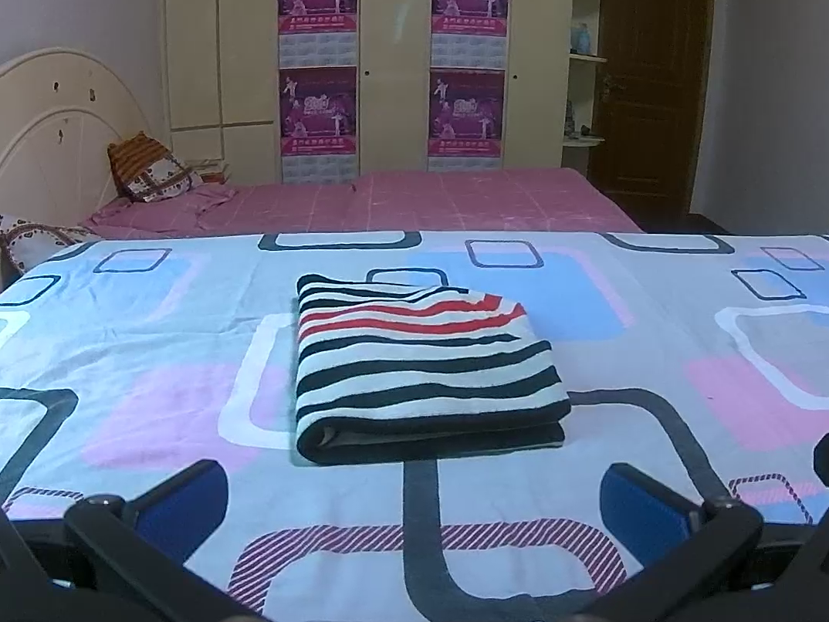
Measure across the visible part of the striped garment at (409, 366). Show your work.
Real size ≈ 20.7 cm
Endpoints: (295, 369), (555, 364)
Apparent size = √((555 − 295)² + (369 − 364)²) = 260 px
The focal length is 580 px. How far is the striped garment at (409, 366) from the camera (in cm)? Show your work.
Distance from the camera = focal length × real size / apparent size = 580 × 20.7 / 260 = 46.2 cm
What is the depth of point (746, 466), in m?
0.400
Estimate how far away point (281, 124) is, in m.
2.704
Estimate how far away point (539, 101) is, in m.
2.821
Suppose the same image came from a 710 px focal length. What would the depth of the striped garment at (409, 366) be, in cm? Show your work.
Distance from the camera = focal length × real size / apparent size = 710 × 20.7 / 260 = 56.5 cm
